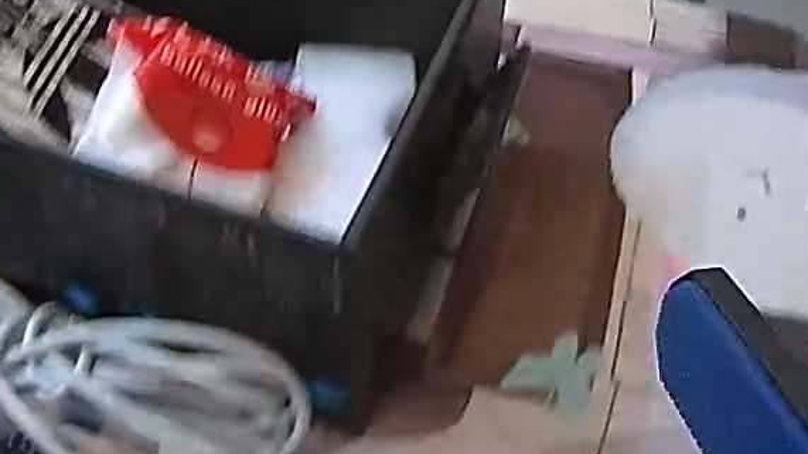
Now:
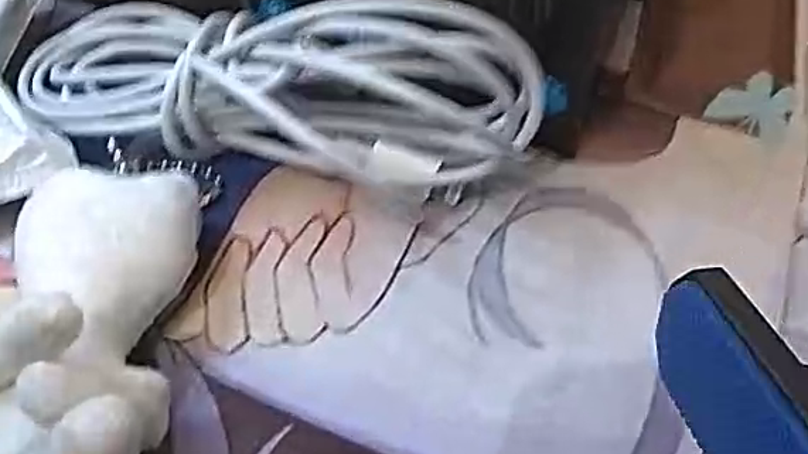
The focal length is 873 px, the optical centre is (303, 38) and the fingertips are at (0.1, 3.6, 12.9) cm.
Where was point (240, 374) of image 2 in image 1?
out of view
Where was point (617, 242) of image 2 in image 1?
out of view
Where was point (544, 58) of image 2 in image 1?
[306, 372]
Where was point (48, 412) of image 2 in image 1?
out of view
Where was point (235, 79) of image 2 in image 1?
[21, 392]
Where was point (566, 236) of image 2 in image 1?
out of view
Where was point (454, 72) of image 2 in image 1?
[217, 397]
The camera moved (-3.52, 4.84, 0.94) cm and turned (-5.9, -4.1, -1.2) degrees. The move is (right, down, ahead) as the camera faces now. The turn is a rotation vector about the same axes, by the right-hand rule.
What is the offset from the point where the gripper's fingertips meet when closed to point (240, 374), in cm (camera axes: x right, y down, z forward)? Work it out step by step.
Same point in image 1: out of view, so can't triangulate
Estimated depth ~ 15.9 cm
Right of the camera ~ -1.2 cm
Down from the camera ~ 6.5 cm
Offset = (right, down, depth) - fingertips = (-1.2, 6.5, 15.9) - (0.1, 3.6, 12.9) = (-1.3, 2.9, 3.0) cm
Between the fingers? no
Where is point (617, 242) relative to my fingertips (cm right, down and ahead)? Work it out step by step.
Same point in image 1: out of view, so can't triangulate
Estimated depth ~ 17.3 cm
Right of the camera ~ 6.7 cm
Down from the camera ~ 4.3 cm
Offset = (right, down, depth) - fingertips = (6.7, 4.3, 17.3) - (0.1, 3.6, 12.9) = (6.6, 0.7, 4.4) cm
Between the fingers? no
